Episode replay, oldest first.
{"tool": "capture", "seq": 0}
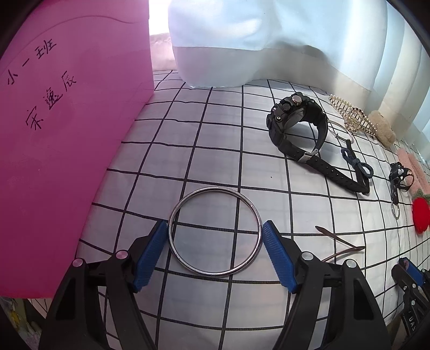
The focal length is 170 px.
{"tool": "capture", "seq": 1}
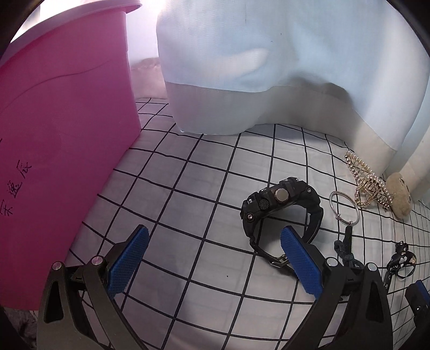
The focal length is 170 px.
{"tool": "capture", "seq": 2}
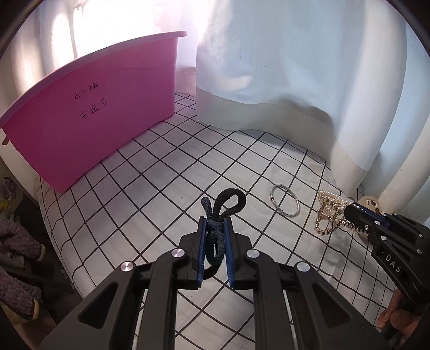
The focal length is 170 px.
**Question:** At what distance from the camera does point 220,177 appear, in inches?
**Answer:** Approximately 9.6 inches

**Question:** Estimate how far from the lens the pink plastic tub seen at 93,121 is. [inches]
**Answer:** Approximately 7.4 inches

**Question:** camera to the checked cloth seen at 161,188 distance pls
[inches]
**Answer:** Approximately 8.9 inches

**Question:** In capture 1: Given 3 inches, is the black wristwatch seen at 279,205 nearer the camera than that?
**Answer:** Nope

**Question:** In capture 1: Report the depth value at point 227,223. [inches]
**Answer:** Approximately 5.9 inches

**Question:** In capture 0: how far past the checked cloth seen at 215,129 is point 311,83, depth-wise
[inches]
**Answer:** Approximately 3.1 inches

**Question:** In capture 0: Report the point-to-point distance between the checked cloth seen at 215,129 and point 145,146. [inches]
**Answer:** Approximately 3.1 inches

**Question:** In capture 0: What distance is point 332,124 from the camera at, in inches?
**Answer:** Approximately 7.8 inches

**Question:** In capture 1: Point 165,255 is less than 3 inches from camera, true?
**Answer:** Nope

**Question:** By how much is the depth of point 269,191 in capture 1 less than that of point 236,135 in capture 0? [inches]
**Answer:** 2.5 inches

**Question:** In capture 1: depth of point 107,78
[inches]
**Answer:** Approximately 4.3 inches

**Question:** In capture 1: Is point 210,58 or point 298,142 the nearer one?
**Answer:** Point 210,58

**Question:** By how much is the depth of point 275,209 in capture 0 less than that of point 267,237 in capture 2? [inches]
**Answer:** 2.3 inches

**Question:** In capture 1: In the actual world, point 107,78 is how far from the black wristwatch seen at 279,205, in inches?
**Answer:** Approximately 7.4 inches

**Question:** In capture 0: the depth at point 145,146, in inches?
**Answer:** Approximately 6.4 inches

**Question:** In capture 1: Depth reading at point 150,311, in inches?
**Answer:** Approximately 3.9 inches

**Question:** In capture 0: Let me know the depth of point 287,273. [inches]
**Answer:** Approximately 2.6 inches

